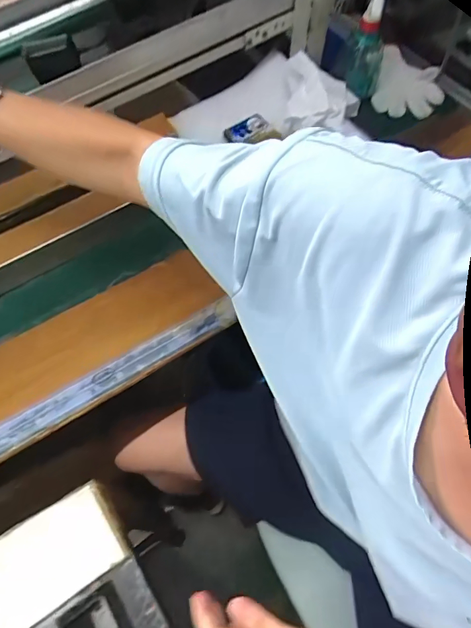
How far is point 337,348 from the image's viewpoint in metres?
0.291

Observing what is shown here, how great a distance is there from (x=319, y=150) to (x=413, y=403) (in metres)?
0.164

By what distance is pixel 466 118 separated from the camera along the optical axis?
2.190 ft

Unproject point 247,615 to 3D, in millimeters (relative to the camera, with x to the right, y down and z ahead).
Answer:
(10, 263, 367)

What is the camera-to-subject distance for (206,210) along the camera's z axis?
34.1cm

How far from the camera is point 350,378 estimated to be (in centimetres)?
29.1

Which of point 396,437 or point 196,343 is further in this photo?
point 196,343

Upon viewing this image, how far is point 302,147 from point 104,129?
0.226 meters

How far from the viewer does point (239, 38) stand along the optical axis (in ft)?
1.947

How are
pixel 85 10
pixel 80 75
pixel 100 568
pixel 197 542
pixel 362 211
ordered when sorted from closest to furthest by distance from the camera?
pixel 362 211
pixel 100 568
pixel 80 75
pixel 85 10
pixel 197 542

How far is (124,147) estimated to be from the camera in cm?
41.4

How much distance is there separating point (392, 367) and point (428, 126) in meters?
0.575

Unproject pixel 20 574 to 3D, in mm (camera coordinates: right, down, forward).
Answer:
(-255, 308, 499)

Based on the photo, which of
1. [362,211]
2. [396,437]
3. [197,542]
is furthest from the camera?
[197,542]

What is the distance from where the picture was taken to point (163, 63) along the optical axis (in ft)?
1.850

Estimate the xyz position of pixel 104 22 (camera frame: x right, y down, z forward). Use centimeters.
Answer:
(-19.9, -44.3, 64.0)

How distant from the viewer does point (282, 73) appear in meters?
0.696

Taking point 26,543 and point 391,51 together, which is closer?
point 26,543

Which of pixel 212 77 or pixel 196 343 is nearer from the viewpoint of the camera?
pixel 196 343

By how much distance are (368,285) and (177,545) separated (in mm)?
1033

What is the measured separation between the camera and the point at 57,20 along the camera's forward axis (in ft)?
2.103

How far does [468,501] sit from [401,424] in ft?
0.173
